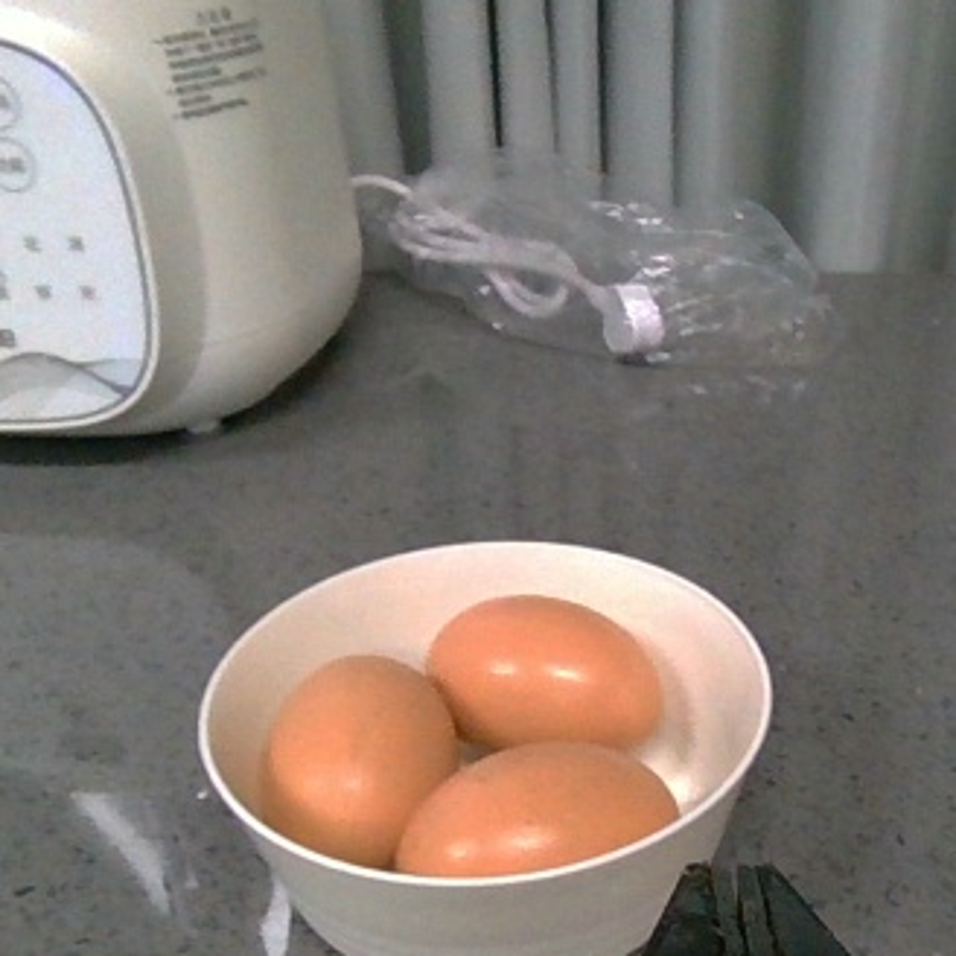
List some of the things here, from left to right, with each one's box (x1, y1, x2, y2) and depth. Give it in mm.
- brown egg: [259, 656, 461, 866]; 236 mm
- white power cord: [353, 175, 665, 356]; 574 mm
- clear plastic bag: [356, 149, 831, 367]; 582 mm
- brown egg: [393, 740, 679, 877]; 219 mm
- brown egg: [426, 595, 665, 749]; 264 mm

